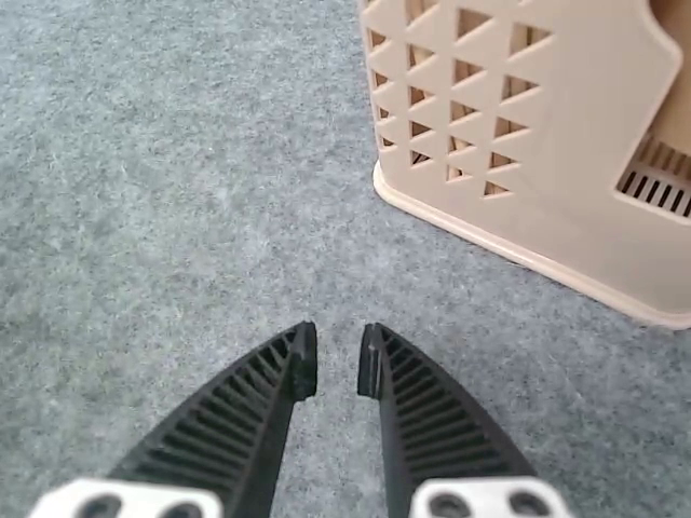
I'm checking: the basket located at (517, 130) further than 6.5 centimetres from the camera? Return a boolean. True
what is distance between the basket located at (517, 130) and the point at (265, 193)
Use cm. Approx. 12.4 centimetres
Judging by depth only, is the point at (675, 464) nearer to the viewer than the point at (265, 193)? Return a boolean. True
